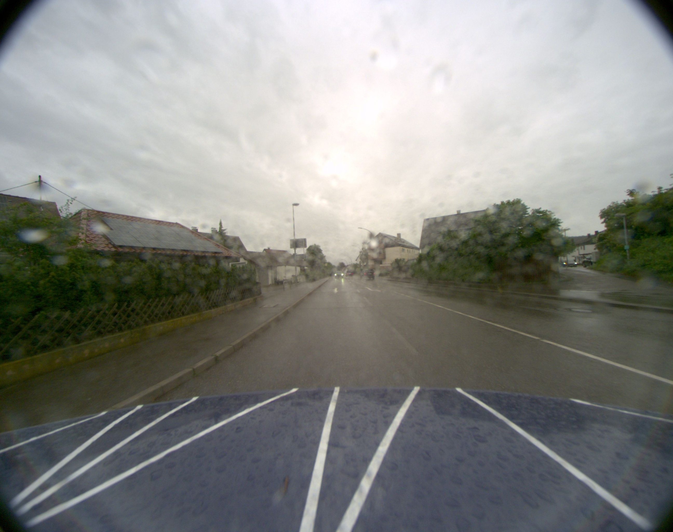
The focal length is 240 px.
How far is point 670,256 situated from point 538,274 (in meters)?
5.37

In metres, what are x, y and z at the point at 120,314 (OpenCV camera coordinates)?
(-4.36, 0.93, 4.74)

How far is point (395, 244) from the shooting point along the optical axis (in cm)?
6193

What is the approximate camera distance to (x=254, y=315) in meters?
8.37

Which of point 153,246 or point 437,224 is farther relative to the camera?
point 437,224

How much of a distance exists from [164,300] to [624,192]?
110ft

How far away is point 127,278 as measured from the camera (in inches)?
208

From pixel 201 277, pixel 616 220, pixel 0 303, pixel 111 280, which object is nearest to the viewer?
pixel 0 303

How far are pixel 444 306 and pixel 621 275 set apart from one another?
1499 centimetres

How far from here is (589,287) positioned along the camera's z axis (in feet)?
40.2

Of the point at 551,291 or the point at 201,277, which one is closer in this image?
the point at 201,277

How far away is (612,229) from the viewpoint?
18.7 metres

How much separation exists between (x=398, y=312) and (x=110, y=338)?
26.0 feet

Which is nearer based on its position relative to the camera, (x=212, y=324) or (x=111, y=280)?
(x=111, y=280)

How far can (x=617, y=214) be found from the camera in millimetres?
16115

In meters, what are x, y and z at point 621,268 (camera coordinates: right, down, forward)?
(19.44, 0.00, 16.20)

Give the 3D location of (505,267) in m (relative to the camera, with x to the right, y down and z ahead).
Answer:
(11.01, -0.10, 15.53)

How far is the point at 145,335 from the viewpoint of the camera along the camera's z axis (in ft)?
16.9

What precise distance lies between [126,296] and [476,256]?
61.8 ft

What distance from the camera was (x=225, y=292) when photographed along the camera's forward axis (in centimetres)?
863

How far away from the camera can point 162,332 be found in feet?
18.3

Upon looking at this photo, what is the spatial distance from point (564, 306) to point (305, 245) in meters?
18.4

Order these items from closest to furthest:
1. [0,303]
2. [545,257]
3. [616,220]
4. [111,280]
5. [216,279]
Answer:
[0,303] → [111,280] → [216,279] → [545,257] → [616,220]
